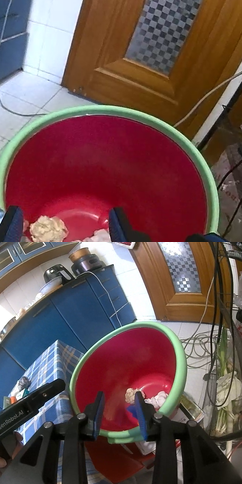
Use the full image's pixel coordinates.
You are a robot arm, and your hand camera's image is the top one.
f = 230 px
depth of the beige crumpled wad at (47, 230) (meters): 0.35
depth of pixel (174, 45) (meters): 1.11
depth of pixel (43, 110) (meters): 1.13
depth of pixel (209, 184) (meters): 0.25
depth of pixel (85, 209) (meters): 0.43
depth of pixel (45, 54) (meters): 1.28
